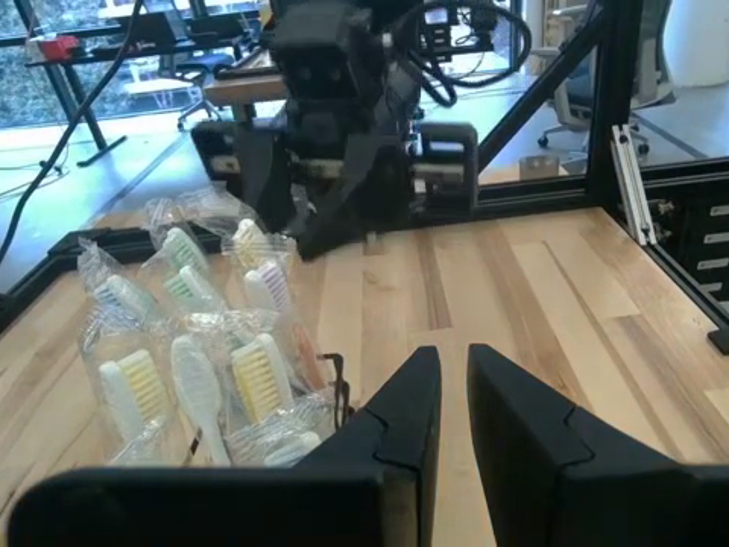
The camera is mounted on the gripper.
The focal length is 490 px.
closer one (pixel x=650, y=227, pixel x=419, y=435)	Pixel x=419, y=435
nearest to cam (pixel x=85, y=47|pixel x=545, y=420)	Pixel x=545, y=420
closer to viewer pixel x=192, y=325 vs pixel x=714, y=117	Pixel x=192, y=325
